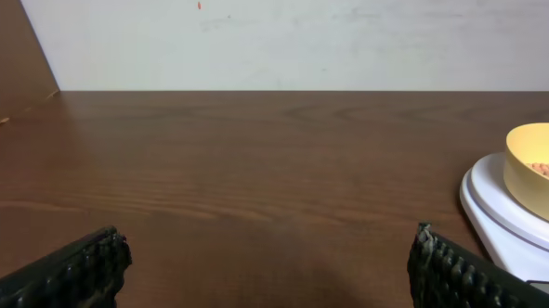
How far must you still advance to be level with the pale-yellow bowl at (535, 140) in centimeters? Reply in plain English. -> The pale-yellow bowl at (535, 140): 20.0 cm.
Please say distance from gripper finger tip until the scale at (523, 239). I need it in centimeters. Reply in plain English. -> Distance is 27.5 cm.
I need to line up with the pale-yellow bowl at (535, 140). How far sideways in centimeters? Reply in plain English. -> Probably 26.7 cm right.
